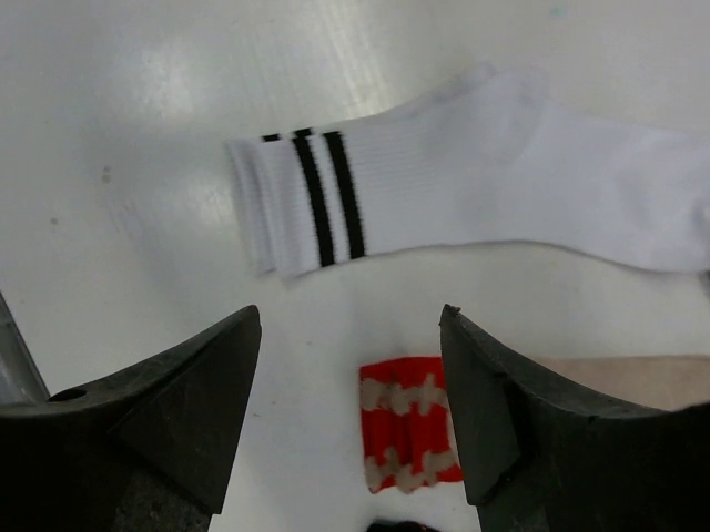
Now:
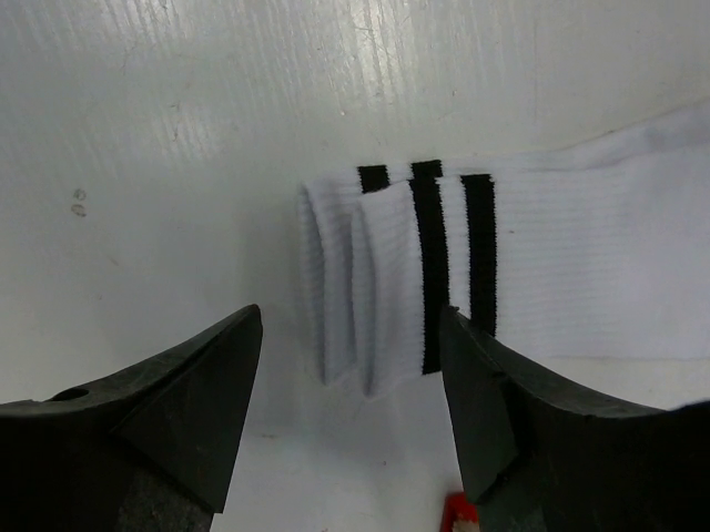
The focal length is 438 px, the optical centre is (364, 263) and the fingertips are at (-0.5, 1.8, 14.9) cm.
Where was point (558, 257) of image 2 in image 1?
[394, 177]
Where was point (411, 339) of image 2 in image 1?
[307, 241]
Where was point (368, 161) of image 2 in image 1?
[268, 132]
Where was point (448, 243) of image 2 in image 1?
[320, 174]
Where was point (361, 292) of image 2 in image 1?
[270, 211]
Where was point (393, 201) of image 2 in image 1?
[282, 149]
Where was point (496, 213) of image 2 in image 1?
[347, 152]
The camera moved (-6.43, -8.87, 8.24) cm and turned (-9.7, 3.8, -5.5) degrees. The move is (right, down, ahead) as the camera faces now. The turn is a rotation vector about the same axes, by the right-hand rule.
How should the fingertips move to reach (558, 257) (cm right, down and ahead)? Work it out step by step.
Same point in image 1: (394, 177)
Lens distortion: small
Corrected for the turn = (394, 177) rotated by (9.7, -3.8, 5.5) degrees = (378, 99)
Shift in x = 378 - 558 = -180 px
Pixels from centre = 378 - 364 = 14 px
Depth = (focal length · move right - pixels from centre · move ahead) / shift = (438 · (-6.43) - 14 · 8.24) / (-180) = (-2816.34 - 115.36) / (-180) = -2931.7 / (-180) = 16.3 cm
Right of the camera = (x - centre x) · depth / focal length = (558 - 364) · 16.3 / 438 = 7.2 cm
Down from the camera = (y - centre y) · depth / focal length = (257 - 263) · 16.3 / 438 = -0.2 cm
From the fingertips = (right, down, depth) - fingertips = (7.2, -0.2, 16.3) - (-0.5, 1.8, 14.9) = (7.7, -2.0, 1.4) cm
Between the fingers? no
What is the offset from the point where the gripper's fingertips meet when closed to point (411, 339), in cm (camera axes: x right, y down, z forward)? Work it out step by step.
Same point in image 1: (307, 241)
Lens distortion: small
Corrected for the turn = (307, 241) rotated by (9.7, -3.8, 5.5) degrees = (281, 158)
Shift in y = 158 - 339 = -181 px
Pixels from centre = 158 - 263 = -105 px
Depth = (focal length · move down - pixels from centre · move ahead) / shift = (438 · (-8.87) - (-105) · 8.24) / (-181) = (-3885.06 - (-865.2)) / (-181) = -3019.86 / (-181) = 16.7 cm
Right of the camera = (x - centre x) · depth / focal length = (411 - 364) · 16.7 / 438 = 1.8 cm
Down from the camera = (y - centre y) · depth / focal length = (339 - 263) · 16.7 / 438 = 2.9 cm
From the fingertips = (right, down, depth) - fingertips = (1.8, 2.9, 16.7) - (-0.5, 1.8, 14.9) = (2.3, 1.1, 1.8) cm
Between the fingers? no
